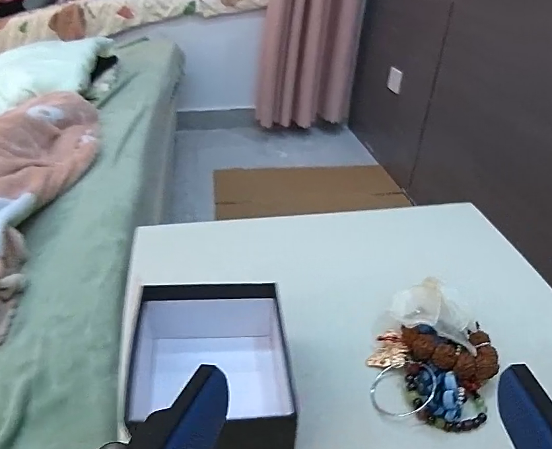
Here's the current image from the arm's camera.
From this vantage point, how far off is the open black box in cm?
29.7 cm
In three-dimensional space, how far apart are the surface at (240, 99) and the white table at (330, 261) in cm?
157.1 cm
